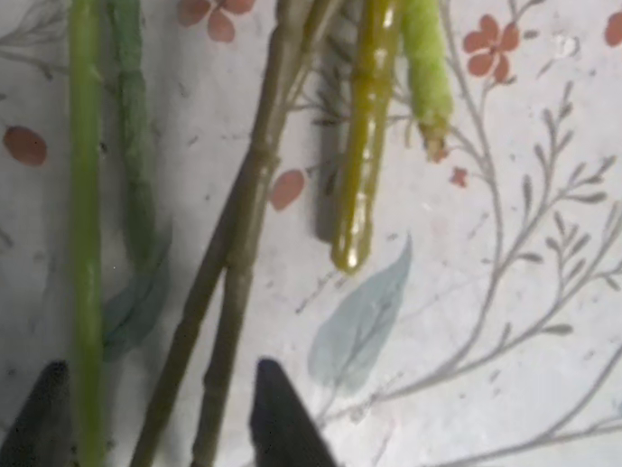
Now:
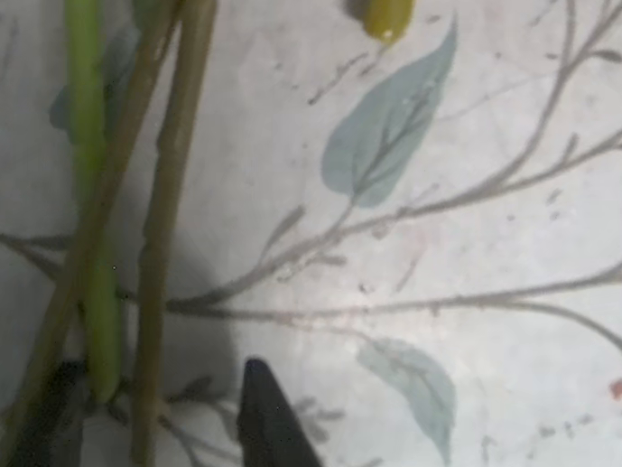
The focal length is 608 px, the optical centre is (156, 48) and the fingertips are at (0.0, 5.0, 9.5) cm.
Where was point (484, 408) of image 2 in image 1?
out of view
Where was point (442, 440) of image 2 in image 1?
out of view
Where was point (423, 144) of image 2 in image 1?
[389, 339]
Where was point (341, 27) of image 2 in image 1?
[319, 249]
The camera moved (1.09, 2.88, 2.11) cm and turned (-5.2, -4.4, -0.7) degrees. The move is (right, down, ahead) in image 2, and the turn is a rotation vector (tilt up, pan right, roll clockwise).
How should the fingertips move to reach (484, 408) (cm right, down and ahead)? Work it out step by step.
In image 1: out of view, so can't triangulate
Estimated depth: about 10.6 cm
Right of the camera: about 5.7 cm
Down from the camera: about 5.9 cm
Offset = (right, down, depth) - fingertips = (5.7, 5.9, 10.6) - (0.0, 5.0, 9.5) = (5.7, 0.9, 1.1) cm
Would the fingertips close on that exact spot? no
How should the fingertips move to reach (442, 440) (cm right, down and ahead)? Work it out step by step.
In image 1: out of view, so can't triangulate
Estimated depth: about 10.6 cm
Right of the camera: about 5.0 cm
Down from the camera: about 6.4 cm
Offset = (right, down, depth) - fingertips = (5.0, 6.4, 10.6) - (0.0, 5.0, 9.5) = (5.0, 1.4, 1.1) cm
Would the fingertips close on that exact spot? maybe
